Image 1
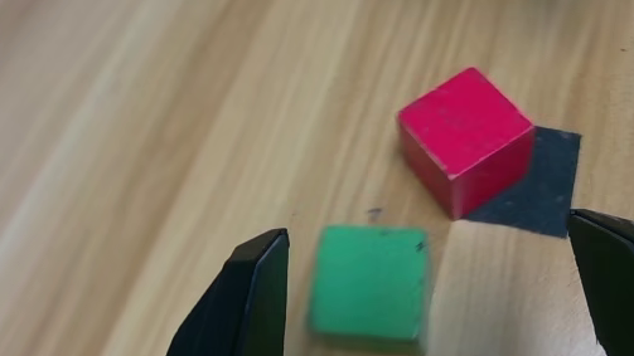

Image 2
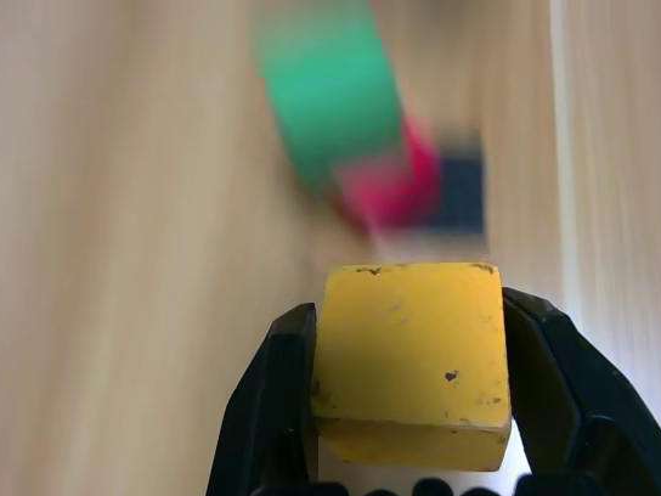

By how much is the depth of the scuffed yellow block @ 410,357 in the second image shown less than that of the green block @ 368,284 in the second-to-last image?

7.8 cm.

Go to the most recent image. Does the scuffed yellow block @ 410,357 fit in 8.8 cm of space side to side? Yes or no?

Yes.

